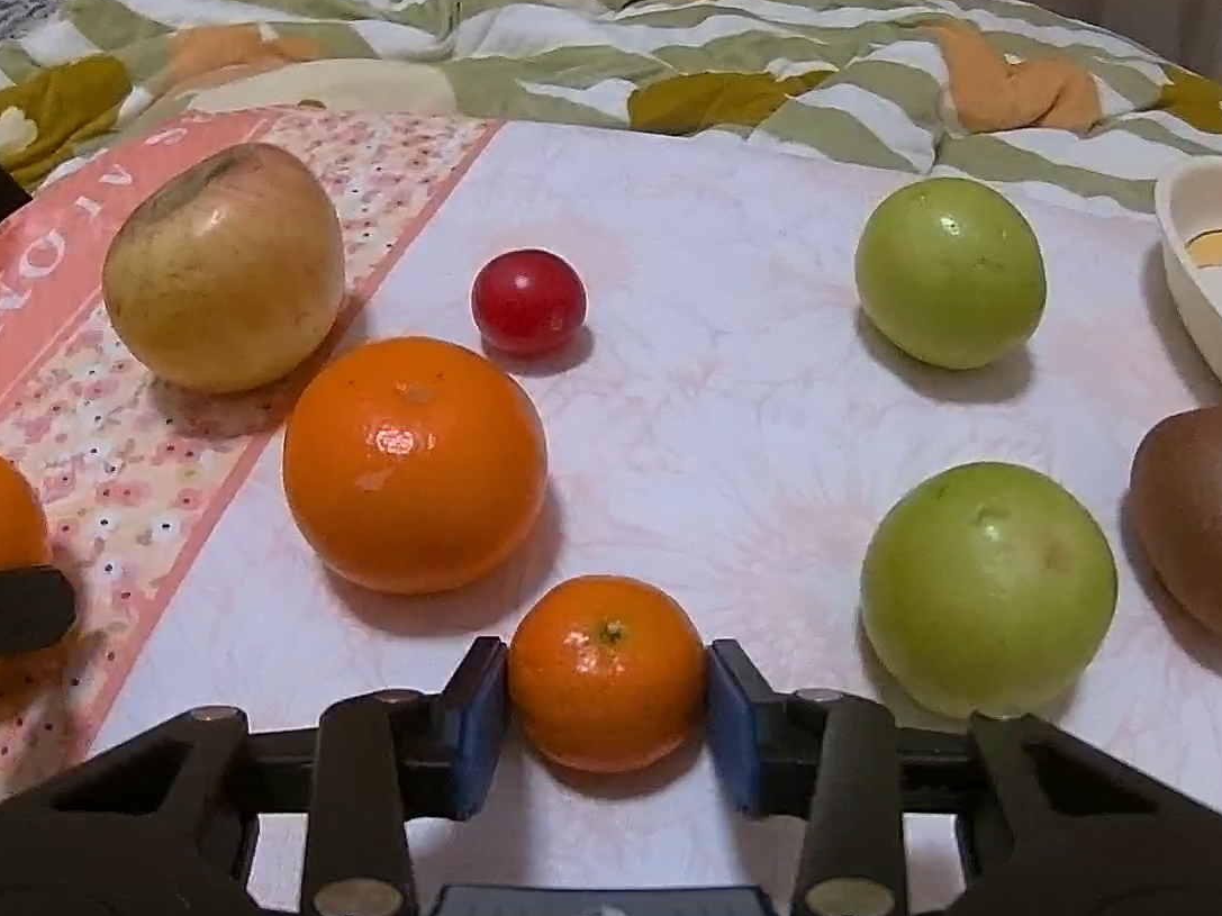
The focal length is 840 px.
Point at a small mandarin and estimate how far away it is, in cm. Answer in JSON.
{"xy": [607, 671], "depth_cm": 12.7}
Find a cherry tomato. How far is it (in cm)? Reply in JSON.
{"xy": [531, 304], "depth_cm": 22.3}
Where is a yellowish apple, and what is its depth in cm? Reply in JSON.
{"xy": [225, 281], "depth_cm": 19.3}
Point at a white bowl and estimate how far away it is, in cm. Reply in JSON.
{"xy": [1201, 305], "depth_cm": 20.9}
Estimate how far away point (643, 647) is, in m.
0.129
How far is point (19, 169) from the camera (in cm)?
75.4
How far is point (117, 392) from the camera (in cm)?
23.5
